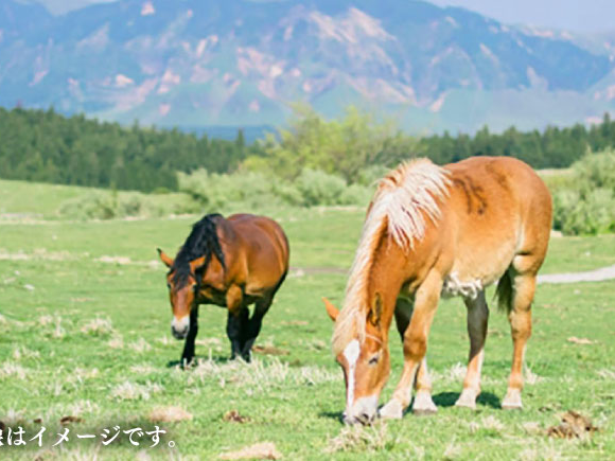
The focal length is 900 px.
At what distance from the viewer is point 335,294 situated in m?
27.7

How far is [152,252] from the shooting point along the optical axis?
39.1 m

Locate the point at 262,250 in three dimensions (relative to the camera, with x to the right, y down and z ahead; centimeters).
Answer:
(-69, 31, 1385)

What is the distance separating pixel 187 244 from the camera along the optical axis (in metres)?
12.5

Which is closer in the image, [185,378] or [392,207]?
[392,207]

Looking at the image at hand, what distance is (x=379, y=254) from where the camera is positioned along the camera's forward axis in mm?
7282

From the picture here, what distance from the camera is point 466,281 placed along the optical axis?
817 cm

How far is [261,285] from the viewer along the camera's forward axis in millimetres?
13684

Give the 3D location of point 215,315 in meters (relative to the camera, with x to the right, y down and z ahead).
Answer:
(-2.30, 2.13, 22.65)

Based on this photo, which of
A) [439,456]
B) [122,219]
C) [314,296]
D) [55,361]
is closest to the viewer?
[439,456]

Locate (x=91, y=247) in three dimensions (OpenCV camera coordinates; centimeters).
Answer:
(-942, 74, 3943)

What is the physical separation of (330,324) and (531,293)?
12177mm

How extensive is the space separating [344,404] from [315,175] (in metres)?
62.1

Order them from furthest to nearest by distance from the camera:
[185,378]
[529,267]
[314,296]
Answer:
[314,296]
[185,378]
[529,267]

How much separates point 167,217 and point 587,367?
4370 cm

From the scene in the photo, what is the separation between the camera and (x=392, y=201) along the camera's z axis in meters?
7.61

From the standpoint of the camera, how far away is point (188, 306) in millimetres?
12049

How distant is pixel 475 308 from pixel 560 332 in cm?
1216

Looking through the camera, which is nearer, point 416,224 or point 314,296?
point 416,224

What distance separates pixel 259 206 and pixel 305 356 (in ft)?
172

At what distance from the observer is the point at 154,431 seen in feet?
22.8

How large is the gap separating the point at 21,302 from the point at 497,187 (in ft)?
51.1

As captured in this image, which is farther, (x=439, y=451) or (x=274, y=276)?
(x=274, y=276)
